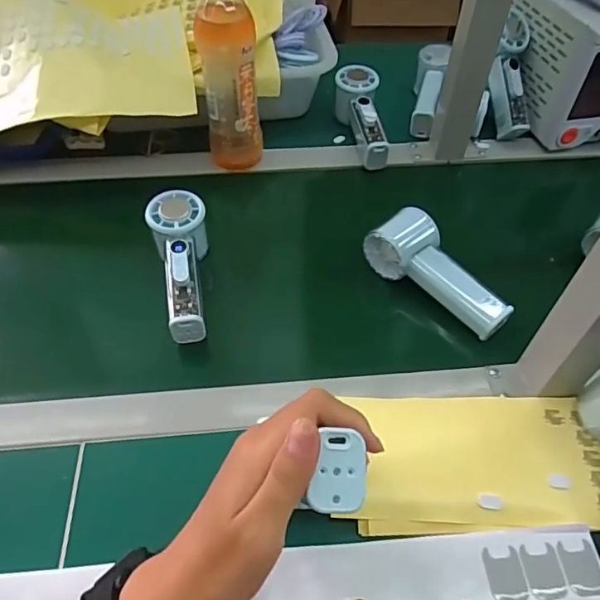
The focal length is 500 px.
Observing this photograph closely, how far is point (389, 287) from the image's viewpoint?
53.8cm

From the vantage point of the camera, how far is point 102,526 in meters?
0.38

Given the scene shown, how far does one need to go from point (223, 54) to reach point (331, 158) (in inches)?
7.68

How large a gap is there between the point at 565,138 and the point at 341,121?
11.19 inches

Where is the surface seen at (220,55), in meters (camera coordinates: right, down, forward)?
(-0.081, -0.250, 0.517)

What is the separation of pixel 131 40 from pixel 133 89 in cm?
10.1

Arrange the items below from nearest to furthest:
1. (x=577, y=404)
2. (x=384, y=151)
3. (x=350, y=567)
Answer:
1. (x=350, y=567)
2. (x=577, y=404)
3. (x=384, y=151)

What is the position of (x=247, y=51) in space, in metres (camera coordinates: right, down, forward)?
(-0.055, -0.258, 0.524)

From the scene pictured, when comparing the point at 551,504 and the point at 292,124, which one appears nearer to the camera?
the point at 551,504

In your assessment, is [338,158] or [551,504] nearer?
[551,504]

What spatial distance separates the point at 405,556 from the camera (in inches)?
13.69

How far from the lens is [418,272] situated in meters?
0.49

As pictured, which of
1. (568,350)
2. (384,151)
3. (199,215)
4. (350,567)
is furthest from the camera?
(384,151)

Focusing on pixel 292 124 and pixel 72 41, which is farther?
pixel 292 124

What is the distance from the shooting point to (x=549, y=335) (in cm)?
40.4

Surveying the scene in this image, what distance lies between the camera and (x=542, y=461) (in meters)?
0.40

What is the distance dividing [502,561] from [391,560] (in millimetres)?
76

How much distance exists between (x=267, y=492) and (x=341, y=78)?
570 mm

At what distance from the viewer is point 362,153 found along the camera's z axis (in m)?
0.63

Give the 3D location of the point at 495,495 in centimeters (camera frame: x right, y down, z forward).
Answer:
(14.6, 14.5, 37.6)

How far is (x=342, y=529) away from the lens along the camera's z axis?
367 mm

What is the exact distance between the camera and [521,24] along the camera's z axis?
0.65 metres

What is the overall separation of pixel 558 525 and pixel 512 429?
0.248 ft
